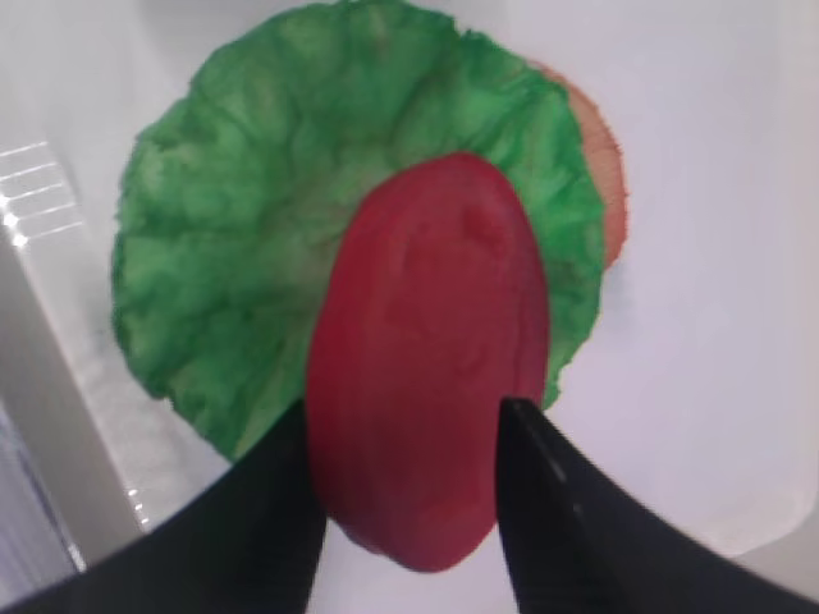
**Question:** how do i move the hand so it points straight at the tomato slice at (433,325), left/right and up/down
Measure in mm.
**Answer:** right 3 mm; up 19 mm

**Question:** Compute the depth of the tomato slice at (433,325) in camera coordinates. Measure in mm.
**Answer:** 118 mm

